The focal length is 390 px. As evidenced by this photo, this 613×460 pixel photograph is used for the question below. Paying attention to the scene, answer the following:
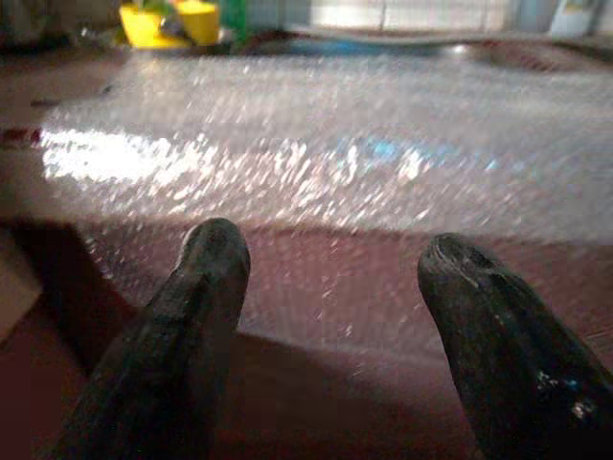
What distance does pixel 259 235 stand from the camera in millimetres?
288

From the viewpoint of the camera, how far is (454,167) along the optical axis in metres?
0.250

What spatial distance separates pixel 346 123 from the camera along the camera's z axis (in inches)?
10.58

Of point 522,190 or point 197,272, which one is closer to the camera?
point 197,272

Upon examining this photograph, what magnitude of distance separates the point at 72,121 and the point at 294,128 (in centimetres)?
15.7

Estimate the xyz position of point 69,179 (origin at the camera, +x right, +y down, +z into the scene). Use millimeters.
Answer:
(-162, -33, 258)

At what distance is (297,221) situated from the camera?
26.5cm

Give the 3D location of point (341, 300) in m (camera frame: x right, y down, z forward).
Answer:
(0.028, 0.063, 0.340)

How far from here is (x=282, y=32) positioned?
684 millimetres

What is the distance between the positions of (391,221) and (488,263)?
0.578ft

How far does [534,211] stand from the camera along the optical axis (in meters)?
0.255

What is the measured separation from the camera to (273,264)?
314 mm

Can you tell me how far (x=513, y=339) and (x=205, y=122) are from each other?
0.819ft

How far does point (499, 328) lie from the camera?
0.067 m

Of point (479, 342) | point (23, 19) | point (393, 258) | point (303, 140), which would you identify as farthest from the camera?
point (23, 19)

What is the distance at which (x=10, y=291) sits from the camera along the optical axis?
0.330 m

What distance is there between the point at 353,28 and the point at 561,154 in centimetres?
59.9

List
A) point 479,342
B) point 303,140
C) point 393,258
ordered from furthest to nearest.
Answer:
point 393,258 → point 303,140 → point 479,342

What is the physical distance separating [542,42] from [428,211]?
624 mm

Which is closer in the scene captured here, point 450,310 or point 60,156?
point 450,310

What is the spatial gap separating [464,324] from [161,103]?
0.283 metres

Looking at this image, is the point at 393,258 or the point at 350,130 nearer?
the point at 350,130

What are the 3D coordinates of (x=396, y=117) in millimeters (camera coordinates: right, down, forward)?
(62, -81, 279)
